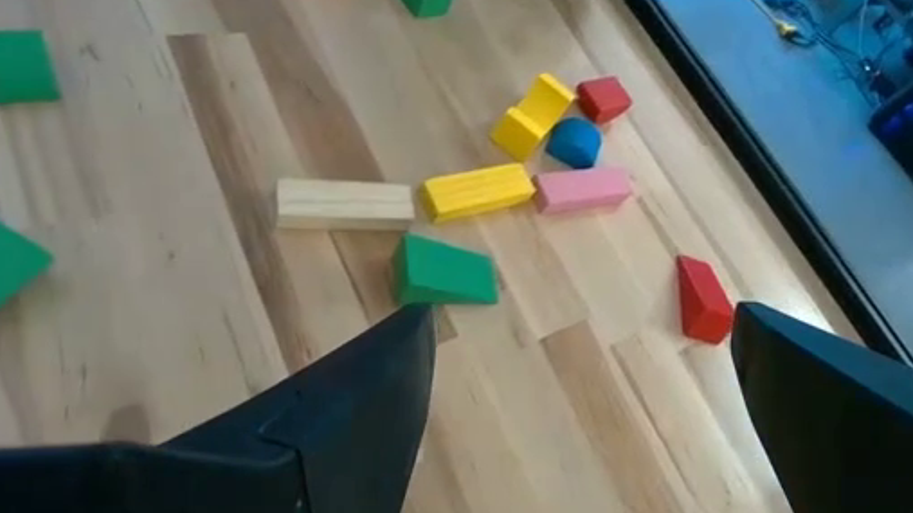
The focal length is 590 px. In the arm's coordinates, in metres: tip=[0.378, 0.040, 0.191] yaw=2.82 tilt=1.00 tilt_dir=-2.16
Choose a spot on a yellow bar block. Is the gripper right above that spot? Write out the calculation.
Yellow bar block: pixel (550, 98)
Spot straight below the gripper: (384, 498)
Offset right in the picture ≈ 0.076 m
Offset up in the picture ≈ 0.266 m
Picture right, in the arm's axes = (cos(yaw), sin(yaw)) = (cos(2.82), sin(2.82)) = (-0.949, 0.316)
Picture up, in the arm's axes = (-sin(yaw), cos(yaw)) = (-0.316, -0.949)
Move = offset right × picture right + offset up × picture up = 0.076 × (-0.949, 0.316) + 0.266 × (-0.316, -0.949) = (-0.156, -0.228) m
Goal = tip + move = (0.378, 0.040) + (-0.156, -0.228) = (0.222, -0.188) m
Distance to move = √((-0.156)² + (-0.228)²) = 0.276 m
Lined up (within 0.02 m)? 0.276 ≥ 0.02, so no
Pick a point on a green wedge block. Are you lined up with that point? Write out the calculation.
Green wedge block: pixel (445, 276)
Spot straight below the gripper: (384, 498)
Offset right in the picture ≈ 0.014 m
Offset up in the picture ≈ 0.109 m
Picture right, in the arm's axes = (cos(yaw), sin(yaw)) = (cos(2.82), sin(2.82)) = (-0.949, 0.316)
Picture up, in the arm's axes = (-sin(yaw), cos(yaw)) = (-0.316, -0.949)
Move = offset right × picture right + offset up × picture up = 0.014 × (-0.949, 0.316) + 0.109 × (-0.316, -0.949) = (-0.048, -0.099) m
Goal = tip + move = (0.378, 0.040) + (-0.048, -0.099) = (0.330, -0.059) m
Distance to move = √((-0.048)² + (-0.099)²) = 0.110 m
Lined up (within 0.02 m)? 0.110 ≥ 0.02, so no
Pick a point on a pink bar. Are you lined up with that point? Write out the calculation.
Pink bar: pixel (593, 188)
Spot straight below the gripper: (384, 498)
Offset right in the picture ≈ 0.114 m
Offset up in the picture ≈ 0.203 m
Picture right, in the arm's axes = (cos(yaw), sin(yaw)) = (cos(2.82), sin(2.82)) = (-0.949, 0.316)
Picture up, in the arm's axes = (-sin(yaw), cos(yaw)) = (-0.316, -0.949)
Move = offset right × picture right + offset up × picture up = 0.114 × (-0.949, 0.316) + 0.203 × (-0.316, -0.949) = (-0.172, -0.157) m
Goal = tip + move = (0.378, 0.040) + (-0.172, -0.157) = (0.206, -0.117) m
Distance to move = √((-0.172)² + (-0.157)²) = 0.233 m
Lined up (within 0.02 m)? 0.233 ≥ 0.02, so no
